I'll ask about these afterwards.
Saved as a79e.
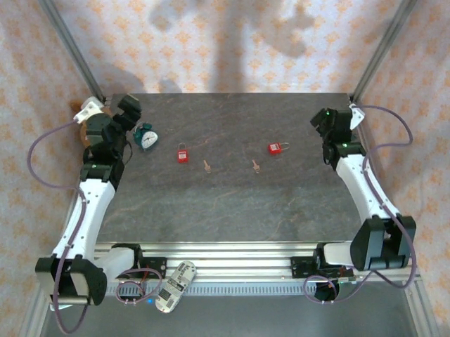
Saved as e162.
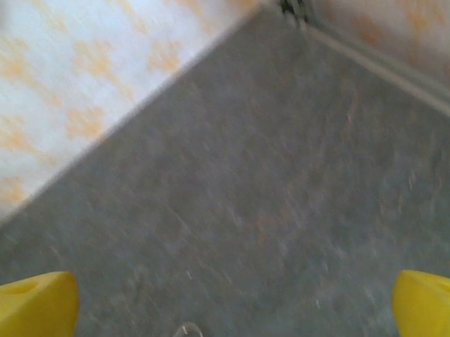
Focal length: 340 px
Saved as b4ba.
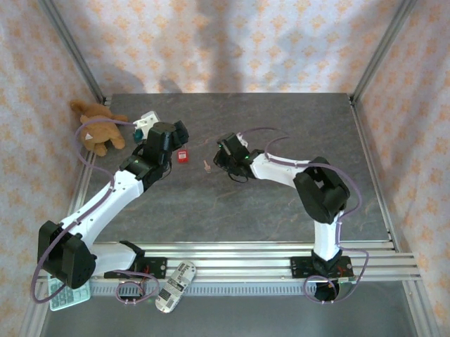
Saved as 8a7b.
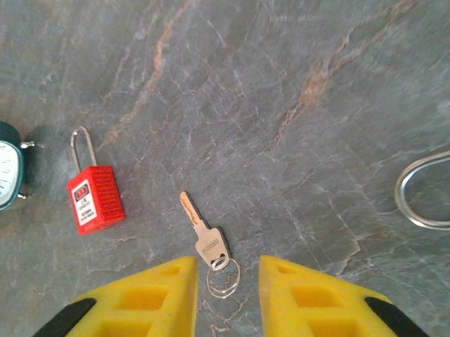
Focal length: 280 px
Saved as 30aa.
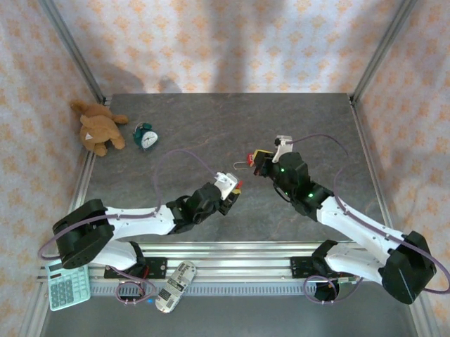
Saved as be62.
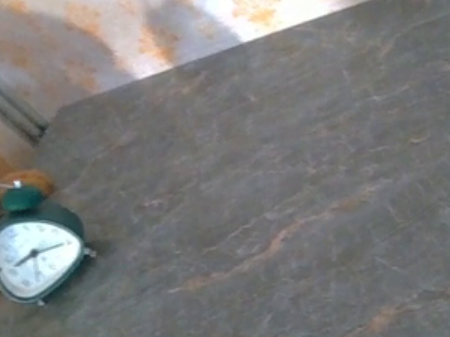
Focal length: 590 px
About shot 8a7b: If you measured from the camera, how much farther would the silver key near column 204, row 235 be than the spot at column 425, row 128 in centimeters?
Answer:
Compared with the spot at column 425, row 128, the silver key near column 204, row 235 is farther from the lens by 6.1 centimeters.
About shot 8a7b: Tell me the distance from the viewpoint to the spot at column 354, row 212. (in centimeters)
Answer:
Measured from the camera, the spot at column 354, row 212 is 12.2 centimeters away.
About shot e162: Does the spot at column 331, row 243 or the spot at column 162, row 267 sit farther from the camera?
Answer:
As for the spot at column 331, row 243 and the spot at column 162, row 267, the farther away is the spot at column 162, row 267.
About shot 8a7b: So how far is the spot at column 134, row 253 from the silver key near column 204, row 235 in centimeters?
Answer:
The actual distance between the spot at column 134, row 253 and the silver key near column 204, row 235 is close to 7.6 centimeters.
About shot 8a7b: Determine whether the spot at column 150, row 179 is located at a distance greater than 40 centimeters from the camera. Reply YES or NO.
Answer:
NO
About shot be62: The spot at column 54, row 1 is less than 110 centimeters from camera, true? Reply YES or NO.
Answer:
YES
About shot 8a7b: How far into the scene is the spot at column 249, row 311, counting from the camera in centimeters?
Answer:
From the lens, the spot at column 249, row 311 is about 15.4 centimeters away.
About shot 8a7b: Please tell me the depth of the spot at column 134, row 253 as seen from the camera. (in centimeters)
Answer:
The spot at column 134, row 253 sits 21.1 centimeters from the camera.
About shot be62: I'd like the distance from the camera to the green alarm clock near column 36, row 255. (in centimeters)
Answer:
The depth of the green alarm clock near column 36, row 255 is 53.4 centimeters.
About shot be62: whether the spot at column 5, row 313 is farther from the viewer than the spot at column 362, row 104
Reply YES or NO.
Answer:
YES
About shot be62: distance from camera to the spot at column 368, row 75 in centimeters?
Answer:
The spot at column 368, row 75 sits 49.7 centimeters from the camera.
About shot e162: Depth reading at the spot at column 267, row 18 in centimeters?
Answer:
The distance from the camera to the spot at column 267, row 18 is 47.5 centimeters.
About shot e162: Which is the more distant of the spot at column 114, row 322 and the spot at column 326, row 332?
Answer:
Between the spot at column 326, row 332 and the spot at column 114, row 322, the one that lies farther from the camera is the spot at column 114, row 322.
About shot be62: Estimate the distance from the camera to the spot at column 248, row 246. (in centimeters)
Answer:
The estimated depth of the spot at column 248, row 246 from the camera is 44.6 centimeters.
